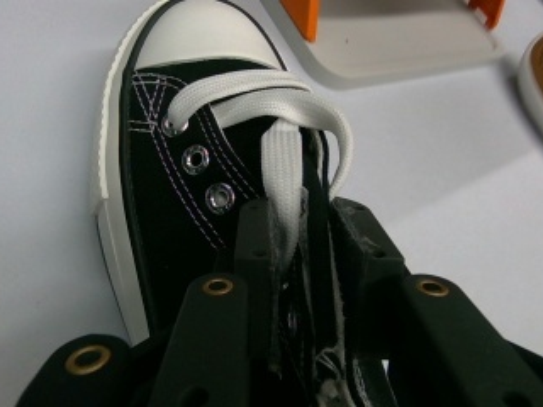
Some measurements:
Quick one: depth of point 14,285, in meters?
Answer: 0.123 meters
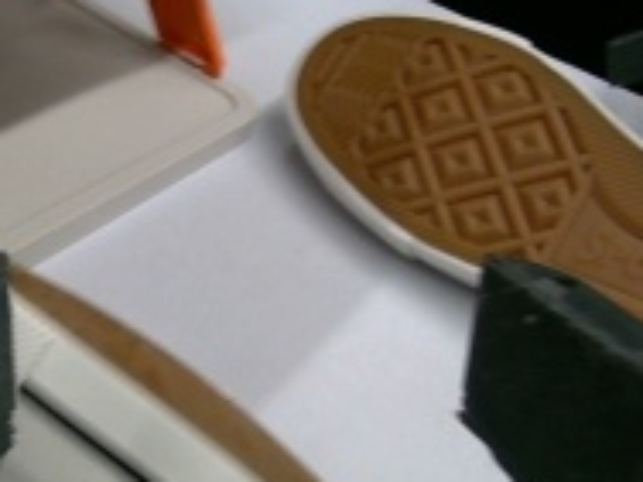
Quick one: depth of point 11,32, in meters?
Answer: 0.327 meters
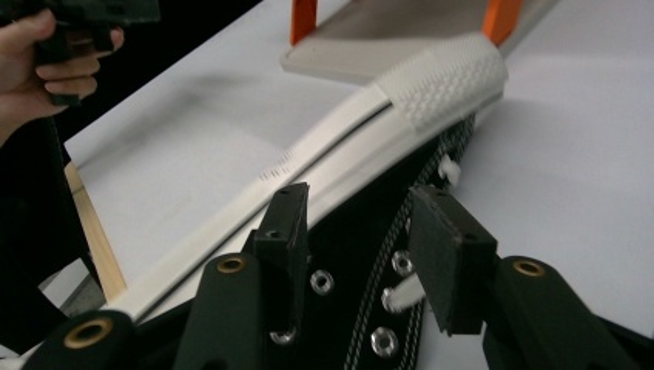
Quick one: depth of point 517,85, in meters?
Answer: 0.215 meters
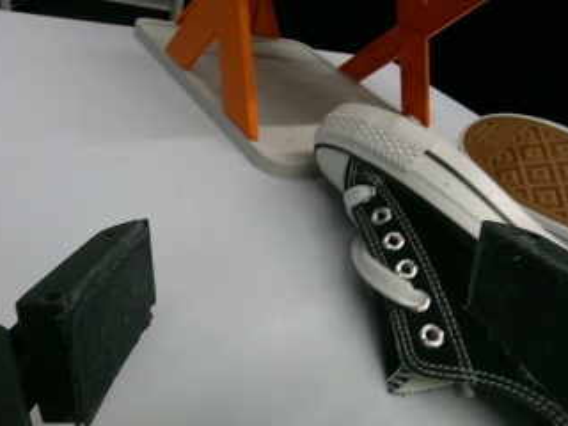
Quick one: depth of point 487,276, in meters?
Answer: 0.093 meters
